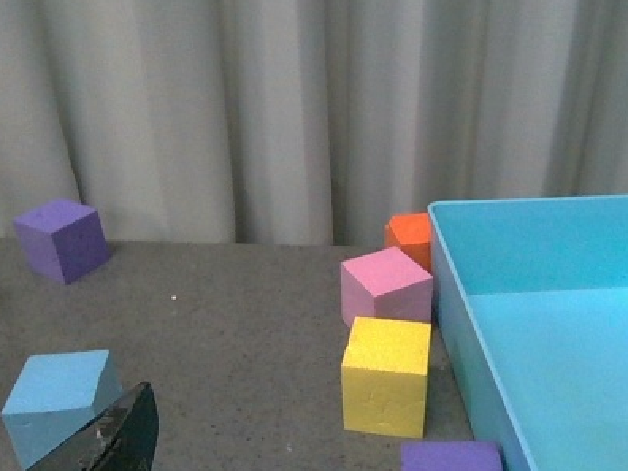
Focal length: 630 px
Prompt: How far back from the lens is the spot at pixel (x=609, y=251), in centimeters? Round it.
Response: 59

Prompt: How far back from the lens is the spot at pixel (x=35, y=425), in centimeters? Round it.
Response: 41

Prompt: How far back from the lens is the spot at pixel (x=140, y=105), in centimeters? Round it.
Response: 65

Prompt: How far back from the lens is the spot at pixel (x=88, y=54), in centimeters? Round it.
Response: 66

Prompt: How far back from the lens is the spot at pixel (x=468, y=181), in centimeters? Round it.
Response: 73

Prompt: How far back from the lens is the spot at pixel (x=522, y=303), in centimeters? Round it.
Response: 59

